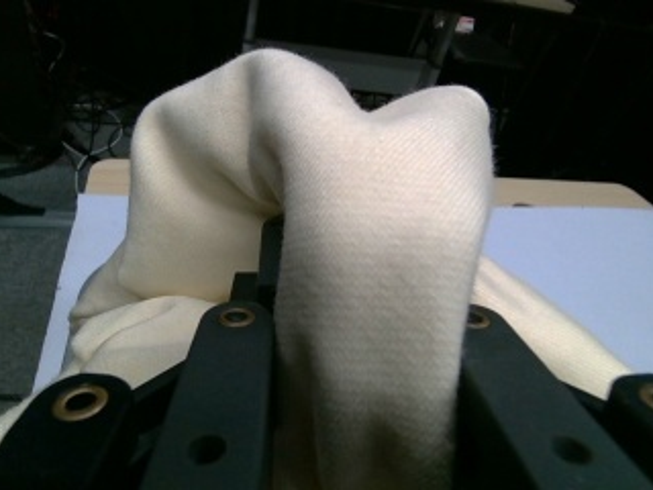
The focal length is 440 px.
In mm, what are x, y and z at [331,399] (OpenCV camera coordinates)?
(1, 25, 71)

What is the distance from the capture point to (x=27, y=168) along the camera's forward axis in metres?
1.436

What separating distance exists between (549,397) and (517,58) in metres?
2.405

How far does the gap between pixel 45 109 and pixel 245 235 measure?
158.5cm

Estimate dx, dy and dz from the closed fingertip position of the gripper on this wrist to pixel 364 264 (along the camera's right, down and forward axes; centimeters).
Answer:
(0.4, -0.5, -4.5)

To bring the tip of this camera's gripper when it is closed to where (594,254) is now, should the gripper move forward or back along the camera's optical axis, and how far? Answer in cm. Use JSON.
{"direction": "forward", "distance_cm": 41.3}

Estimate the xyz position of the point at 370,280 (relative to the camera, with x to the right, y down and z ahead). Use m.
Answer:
(0.007, 0.005, 0.069)

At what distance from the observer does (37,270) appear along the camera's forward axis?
3.882ft

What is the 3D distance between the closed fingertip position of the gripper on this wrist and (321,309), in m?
0.043

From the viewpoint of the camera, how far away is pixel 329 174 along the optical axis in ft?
0.235

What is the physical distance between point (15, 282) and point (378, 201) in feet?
4.500

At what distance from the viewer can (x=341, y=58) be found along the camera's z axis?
169.7 centimetres

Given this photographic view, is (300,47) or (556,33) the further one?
(300,47)

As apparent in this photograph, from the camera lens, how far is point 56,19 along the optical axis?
151.2 centimetres

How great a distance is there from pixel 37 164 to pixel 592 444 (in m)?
1.769

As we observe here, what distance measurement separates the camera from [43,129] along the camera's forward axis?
54.64 inches

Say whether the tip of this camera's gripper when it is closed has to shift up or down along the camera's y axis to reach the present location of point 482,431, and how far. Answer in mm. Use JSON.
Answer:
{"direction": "down", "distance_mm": 18}

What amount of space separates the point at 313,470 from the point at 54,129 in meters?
1.712

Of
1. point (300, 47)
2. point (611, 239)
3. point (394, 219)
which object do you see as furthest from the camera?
point (300, 47)

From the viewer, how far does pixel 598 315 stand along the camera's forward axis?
44.7 centimetres

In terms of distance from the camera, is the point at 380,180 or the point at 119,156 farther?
the point at 119,156

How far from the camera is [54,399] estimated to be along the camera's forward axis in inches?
2.31

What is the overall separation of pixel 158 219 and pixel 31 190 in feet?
5.163

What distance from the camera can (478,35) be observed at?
87.79 inches

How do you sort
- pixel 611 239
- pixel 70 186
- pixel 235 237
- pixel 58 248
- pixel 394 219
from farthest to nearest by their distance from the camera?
pixel 70 186, pixel 58 248, pixel 611 239, pixel 235 237, pixel 394 219

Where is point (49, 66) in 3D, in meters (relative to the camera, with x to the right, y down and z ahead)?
(-0.973, -0.629, 1.483)

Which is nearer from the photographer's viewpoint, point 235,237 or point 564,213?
point 235,237
